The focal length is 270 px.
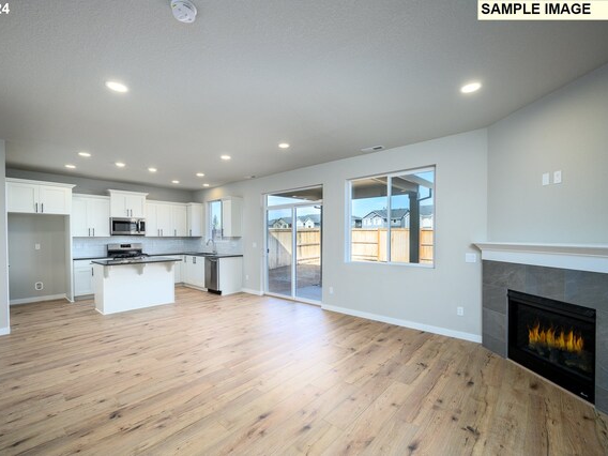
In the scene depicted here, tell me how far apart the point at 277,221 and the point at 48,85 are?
14.2 feet

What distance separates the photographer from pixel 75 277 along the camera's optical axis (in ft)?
19.4

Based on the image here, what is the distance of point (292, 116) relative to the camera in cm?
313

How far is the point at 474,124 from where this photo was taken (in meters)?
3.42

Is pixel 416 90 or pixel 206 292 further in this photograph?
pixel 206 292

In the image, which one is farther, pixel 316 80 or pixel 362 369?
pixel 362 369

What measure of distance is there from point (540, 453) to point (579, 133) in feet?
8.63

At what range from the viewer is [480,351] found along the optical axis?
10.8 ft

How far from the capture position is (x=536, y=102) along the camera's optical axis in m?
2.87

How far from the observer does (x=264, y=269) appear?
21.1 feet

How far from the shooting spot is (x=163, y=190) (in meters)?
8.01

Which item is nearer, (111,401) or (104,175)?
(111,401)

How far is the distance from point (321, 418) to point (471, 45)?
2.97 metres

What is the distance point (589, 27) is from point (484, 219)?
2184 millimetres

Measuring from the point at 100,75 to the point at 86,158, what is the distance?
3.32 m

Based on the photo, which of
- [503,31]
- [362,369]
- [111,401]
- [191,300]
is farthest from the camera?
[191,300]

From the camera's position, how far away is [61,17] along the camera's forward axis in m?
1.68

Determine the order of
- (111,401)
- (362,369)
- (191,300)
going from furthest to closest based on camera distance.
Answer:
1. (191,300)
2. (362,369)
3. (111,401)

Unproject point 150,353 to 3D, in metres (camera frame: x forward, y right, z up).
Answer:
(3.27, -1.83, -1.50)

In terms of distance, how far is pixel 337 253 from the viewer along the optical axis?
502 cm

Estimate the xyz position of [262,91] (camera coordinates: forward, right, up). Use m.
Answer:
(2.58, -0.39, 1.28)

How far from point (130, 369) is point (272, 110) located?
3.14m

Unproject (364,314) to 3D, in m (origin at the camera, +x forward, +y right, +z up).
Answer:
(4.66, 1.03, -1.46)
